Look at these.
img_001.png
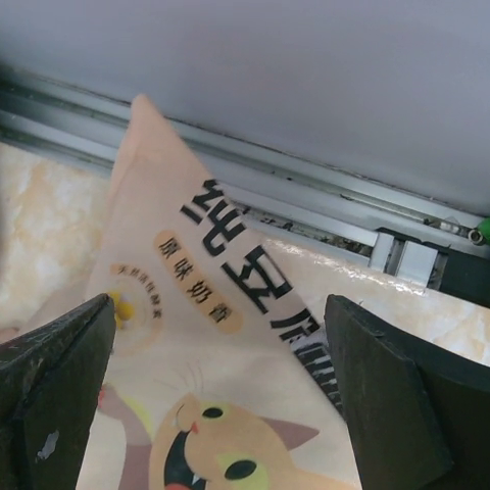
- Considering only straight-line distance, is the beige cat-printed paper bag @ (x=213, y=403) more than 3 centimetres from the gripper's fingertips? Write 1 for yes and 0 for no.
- 1
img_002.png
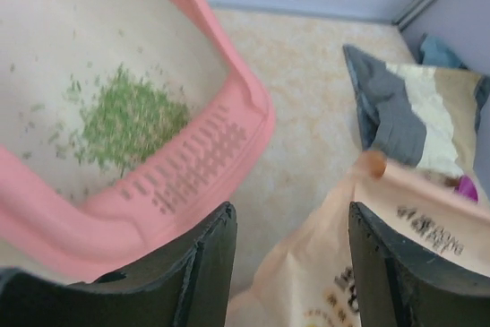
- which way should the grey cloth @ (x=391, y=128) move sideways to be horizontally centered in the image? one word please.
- left
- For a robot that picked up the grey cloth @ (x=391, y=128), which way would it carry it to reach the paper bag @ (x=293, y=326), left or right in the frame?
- left
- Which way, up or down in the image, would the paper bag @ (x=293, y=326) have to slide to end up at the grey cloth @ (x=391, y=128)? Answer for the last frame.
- up
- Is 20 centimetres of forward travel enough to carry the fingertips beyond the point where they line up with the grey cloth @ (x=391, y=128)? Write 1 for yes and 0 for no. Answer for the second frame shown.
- 0
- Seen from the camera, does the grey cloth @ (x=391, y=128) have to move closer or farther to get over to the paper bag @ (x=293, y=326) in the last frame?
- closer
